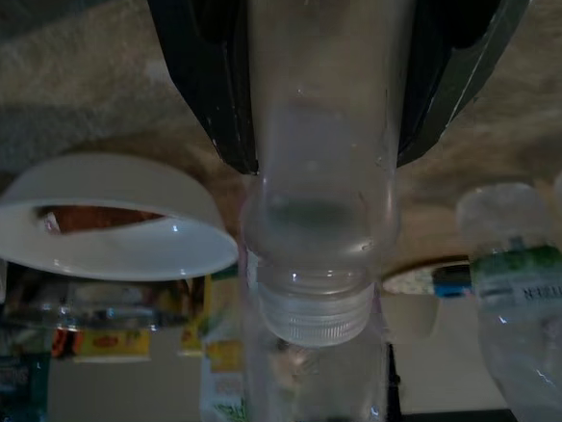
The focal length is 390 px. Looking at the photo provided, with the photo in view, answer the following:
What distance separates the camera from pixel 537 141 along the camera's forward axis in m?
0.229

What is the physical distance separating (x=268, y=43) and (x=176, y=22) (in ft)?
0.063

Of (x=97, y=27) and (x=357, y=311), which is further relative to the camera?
(x=97, y=27)

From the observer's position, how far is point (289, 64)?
0.074 meters

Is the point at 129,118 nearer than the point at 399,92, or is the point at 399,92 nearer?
the point at 399,92

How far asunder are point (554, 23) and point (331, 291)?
5.63 inches

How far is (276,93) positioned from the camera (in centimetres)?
7.6

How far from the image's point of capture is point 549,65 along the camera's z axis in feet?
0.546

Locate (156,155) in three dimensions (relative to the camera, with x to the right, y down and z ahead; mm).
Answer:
(-72, -32, 227)

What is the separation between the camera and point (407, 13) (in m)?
0.068

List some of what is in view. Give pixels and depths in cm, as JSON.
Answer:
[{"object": "bottle", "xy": [319, 264], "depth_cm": 8.1}]

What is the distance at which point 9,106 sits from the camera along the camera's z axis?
0.183m

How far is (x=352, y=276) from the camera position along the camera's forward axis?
0.271 feet

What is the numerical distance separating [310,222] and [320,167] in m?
0.011

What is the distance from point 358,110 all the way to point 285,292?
41 mm

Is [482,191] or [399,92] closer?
[399,92]

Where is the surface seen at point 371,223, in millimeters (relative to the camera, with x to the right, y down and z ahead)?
(19, 3, 80)

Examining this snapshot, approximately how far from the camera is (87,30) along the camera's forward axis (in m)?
0.143
